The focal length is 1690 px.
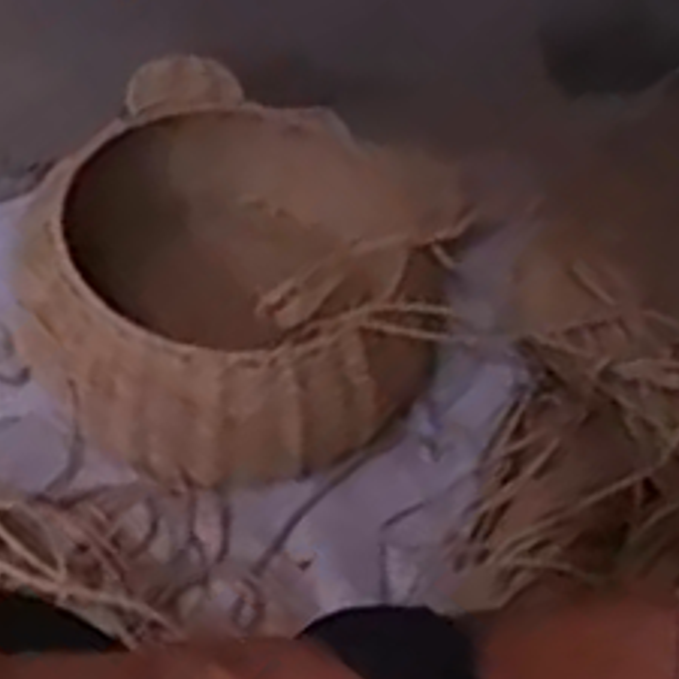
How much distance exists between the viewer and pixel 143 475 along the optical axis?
50.60 inches

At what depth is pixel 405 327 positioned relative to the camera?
48.15 inches

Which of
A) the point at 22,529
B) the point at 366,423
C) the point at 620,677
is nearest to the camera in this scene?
the point at 620,677

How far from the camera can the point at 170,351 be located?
46.88 inches

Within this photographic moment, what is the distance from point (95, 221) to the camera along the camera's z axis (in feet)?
4.86

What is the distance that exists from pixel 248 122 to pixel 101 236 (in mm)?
173

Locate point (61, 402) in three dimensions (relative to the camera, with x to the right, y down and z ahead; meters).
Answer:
(-0.211, 0.048, 1.273)

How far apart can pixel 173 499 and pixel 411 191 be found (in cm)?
32.0

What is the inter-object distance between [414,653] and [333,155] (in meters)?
1.13

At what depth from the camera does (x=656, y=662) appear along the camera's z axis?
36.6 centimetres

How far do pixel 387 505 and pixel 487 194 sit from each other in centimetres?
26.7

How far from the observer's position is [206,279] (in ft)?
5.03

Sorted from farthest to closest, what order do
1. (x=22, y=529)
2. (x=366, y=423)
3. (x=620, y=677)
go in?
(x=366, y=423)
(x=22, y=529)
(x=620, y=677)

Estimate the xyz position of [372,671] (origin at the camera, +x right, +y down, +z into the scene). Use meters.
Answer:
(0.007, 0.068, 0.343)

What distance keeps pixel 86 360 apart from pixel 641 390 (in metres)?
0.39

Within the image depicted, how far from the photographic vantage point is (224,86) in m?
1.42

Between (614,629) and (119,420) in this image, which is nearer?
(614,629)

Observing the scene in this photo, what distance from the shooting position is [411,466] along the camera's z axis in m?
1.31

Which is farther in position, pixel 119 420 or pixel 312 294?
pixel 312 294

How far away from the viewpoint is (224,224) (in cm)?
151.3

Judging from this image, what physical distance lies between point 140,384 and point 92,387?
3.9 cm

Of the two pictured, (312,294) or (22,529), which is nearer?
(22,529)

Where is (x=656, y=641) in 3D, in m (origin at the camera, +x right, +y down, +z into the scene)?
(0.069, 0.066, 0.369)
